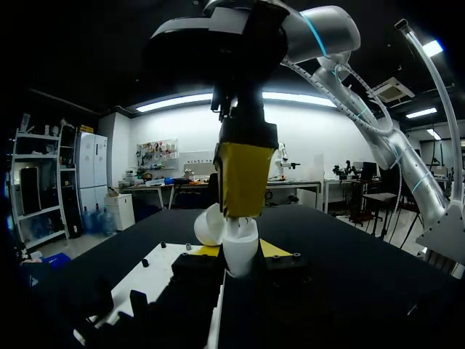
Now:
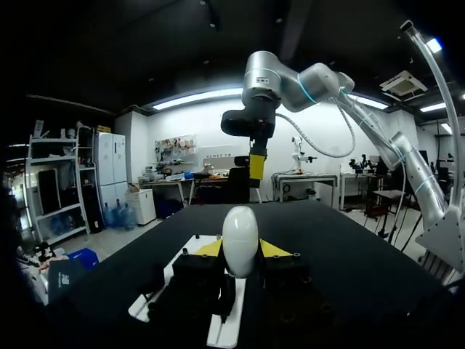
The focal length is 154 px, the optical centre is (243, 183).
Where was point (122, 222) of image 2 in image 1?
[101, 227]
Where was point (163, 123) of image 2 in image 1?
[145, 127]
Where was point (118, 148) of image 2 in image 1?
[100, 150]
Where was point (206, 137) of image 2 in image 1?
[188, 142]
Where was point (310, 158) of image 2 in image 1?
[293, 165]
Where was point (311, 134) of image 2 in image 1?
[294, 140]
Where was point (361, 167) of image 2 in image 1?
[345, 173]
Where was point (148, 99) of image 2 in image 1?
[133, 100]
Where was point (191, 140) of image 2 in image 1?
[172, 145]
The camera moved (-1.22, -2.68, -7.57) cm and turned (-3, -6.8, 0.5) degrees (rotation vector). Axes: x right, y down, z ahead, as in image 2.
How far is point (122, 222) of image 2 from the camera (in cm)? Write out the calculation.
In image 1: (101, 227)
Lens distortion: too large to triangulate
Depth ≈ 206.6 cm
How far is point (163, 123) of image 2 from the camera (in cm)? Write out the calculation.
In image 1: (145, 127)
Lens distortion: too large to triangulate
Depth ≈ 331.9 cm
